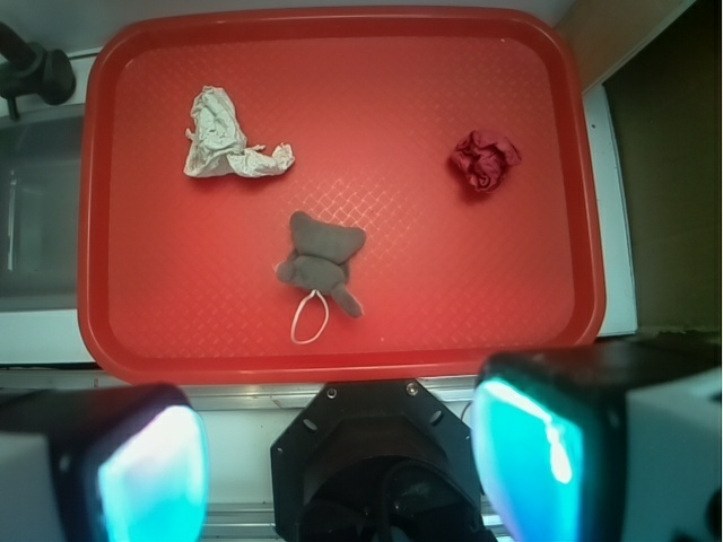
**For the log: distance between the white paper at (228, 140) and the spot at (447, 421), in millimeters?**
251 millimeters

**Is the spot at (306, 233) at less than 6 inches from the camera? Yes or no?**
no

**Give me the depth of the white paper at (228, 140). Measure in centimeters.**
25.4 centimeters

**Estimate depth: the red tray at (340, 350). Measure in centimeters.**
28.7 centimeters

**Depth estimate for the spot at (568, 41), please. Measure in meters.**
0.302 meters

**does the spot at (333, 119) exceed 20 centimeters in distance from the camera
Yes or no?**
yes

